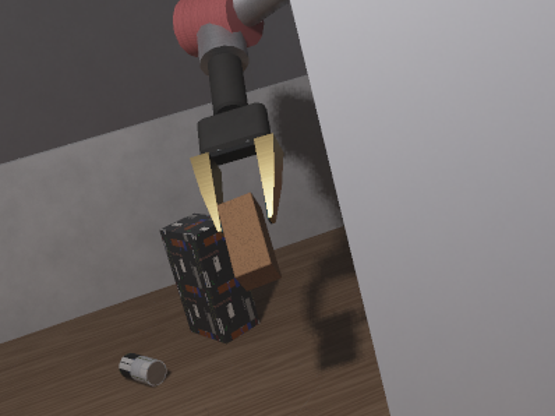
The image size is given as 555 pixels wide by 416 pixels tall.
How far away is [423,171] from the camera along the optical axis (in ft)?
1.81

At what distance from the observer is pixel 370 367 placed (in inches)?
35.05

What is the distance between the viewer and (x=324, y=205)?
136.2cm

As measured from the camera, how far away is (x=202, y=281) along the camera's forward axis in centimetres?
102.7

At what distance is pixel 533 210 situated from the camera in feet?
1.73

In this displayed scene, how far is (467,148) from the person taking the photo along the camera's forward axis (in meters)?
0.53

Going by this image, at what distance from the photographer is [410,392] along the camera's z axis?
2.059 feet
